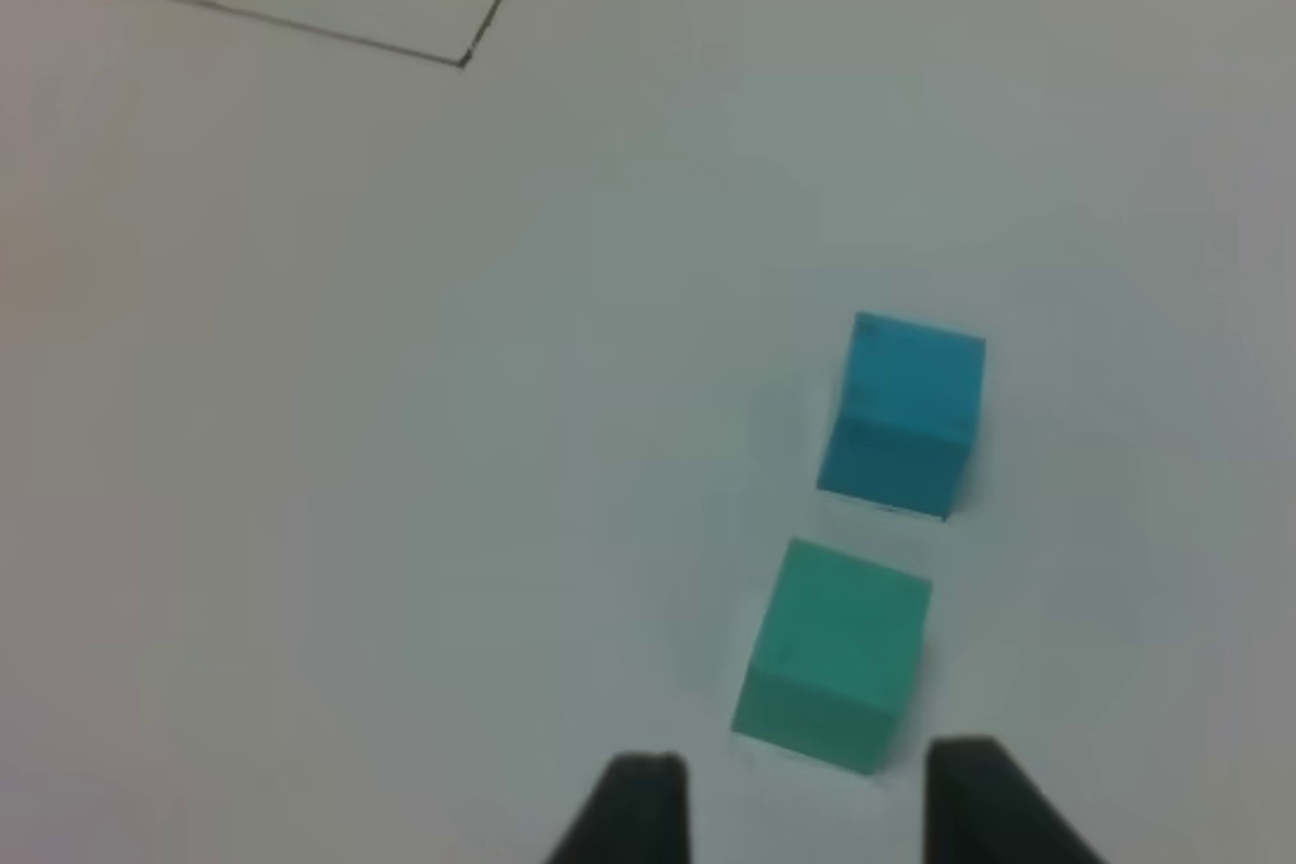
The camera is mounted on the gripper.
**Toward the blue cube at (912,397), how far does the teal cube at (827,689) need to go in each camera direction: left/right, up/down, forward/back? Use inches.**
Right by 1.1 inches; up by 3.0 inches; forward by 2.2 inches.

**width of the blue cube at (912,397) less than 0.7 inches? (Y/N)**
N.

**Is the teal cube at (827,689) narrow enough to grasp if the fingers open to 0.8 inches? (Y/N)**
N.

